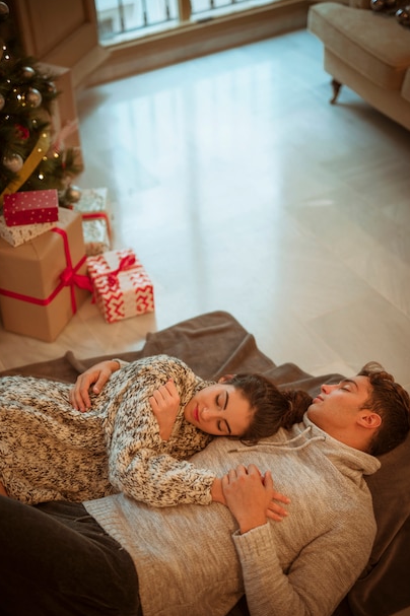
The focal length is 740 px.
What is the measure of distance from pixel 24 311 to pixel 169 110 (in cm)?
184

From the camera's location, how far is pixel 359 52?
3.44 m

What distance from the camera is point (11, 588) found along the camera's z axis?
1.56 meters

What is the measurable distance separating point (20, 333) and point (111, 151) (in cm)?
136

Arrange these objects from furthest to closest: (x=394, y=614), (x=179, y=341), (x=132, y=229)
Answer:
1. (x=132, y=229)
2. (x=179, y=341)
3. (x=394, y=614)

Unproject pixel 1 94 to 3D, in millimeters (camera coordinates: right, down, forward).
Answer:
(-671, -703, 2444)

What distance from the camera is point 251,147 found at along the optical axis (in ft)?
12.3

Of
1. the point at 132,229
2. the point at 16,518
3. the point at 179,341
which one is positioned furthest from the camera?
the point at 132,229

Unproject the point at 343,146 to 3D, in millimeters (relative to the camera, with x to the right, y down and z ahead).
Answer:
(697, -812, 3736)

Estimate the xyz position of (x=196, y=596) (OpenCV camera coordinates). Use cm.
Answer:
(-2, 66, 169)

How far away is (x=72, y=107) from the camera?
344 centimetres

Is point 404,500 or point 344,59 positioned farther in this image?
point 344,59

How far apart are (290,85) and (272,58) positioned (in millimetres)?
367

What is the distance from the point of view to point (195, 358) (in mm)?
2601

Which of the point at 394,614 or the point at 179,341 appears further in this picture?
the point at 179,341

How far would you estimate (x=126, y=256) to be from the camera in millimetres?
2812

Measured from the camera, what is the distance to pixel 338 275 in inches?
118

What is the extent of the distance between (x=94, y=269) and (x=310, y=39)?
2.63 meters

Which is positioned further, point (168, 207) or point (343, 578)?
point (168, 207)

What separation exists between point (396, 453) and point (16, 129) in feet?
5.33

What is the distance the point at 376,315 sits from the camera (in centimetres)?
282

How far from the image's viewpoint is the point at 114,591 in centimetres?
160

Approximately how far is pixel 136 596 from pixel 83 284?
4.45 ft
